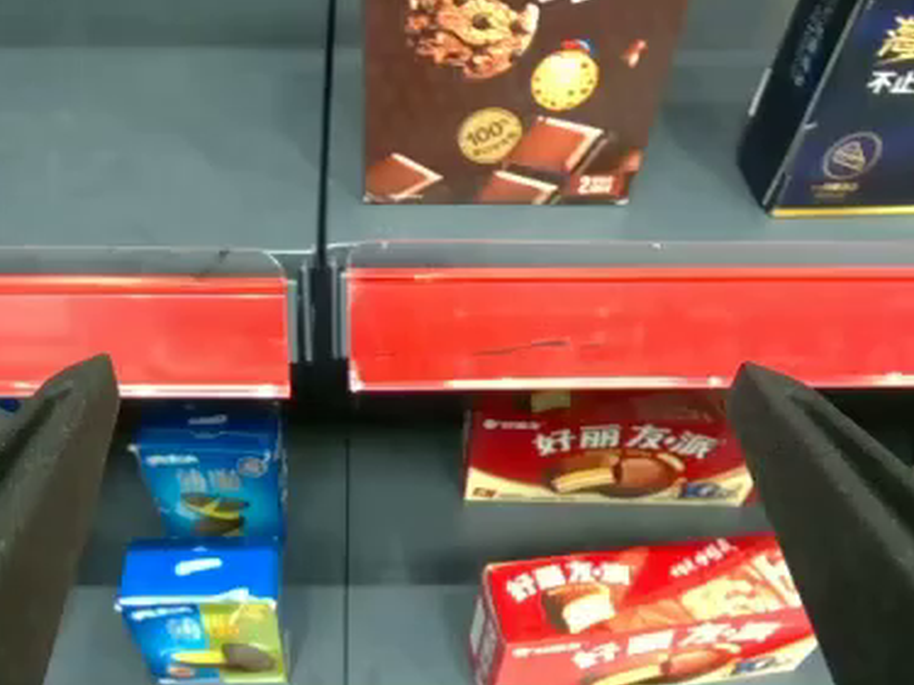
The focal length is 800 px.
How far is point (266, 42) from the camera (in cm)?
34.3
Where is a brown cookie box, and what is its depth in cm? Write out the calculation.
Pixel: (510, 81)
Edges: (366, 87), (661, 87)
Size in pixels = 661 − 366 = 295 px
Real size ≈ 8.9 cm
Distance from the camera = focal length × real size ÷ size in pixels = 800 × 8.9 ÷ 295 = 24.1 cm
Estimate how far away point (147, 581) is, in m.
0.48
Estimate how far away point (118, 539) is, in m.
0.63
